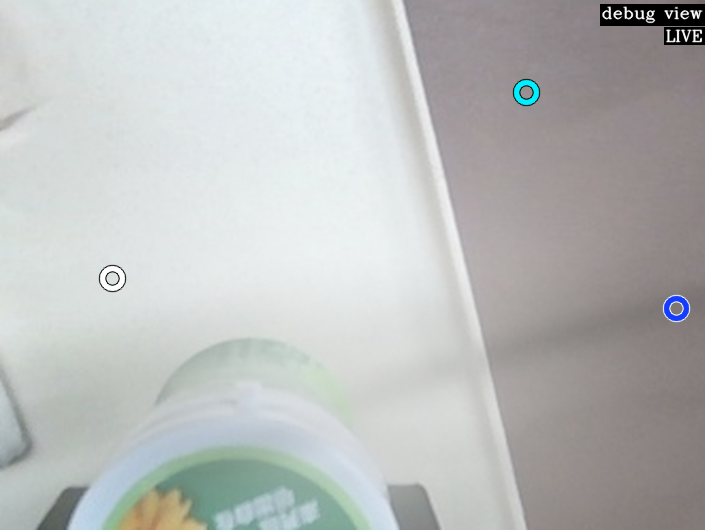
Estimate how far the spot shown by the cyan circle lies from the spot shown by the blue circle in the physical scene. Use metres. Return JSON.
{"answer_m": 0.083}

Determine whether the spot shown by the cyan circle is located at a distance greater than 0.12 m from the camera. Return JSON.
{"answer": true}

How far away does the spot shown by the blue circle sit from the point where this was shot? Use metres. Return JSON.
{"answer_m": 0.267}

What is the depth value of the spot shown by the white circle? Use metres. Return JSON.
{"answer_m": 0.257}

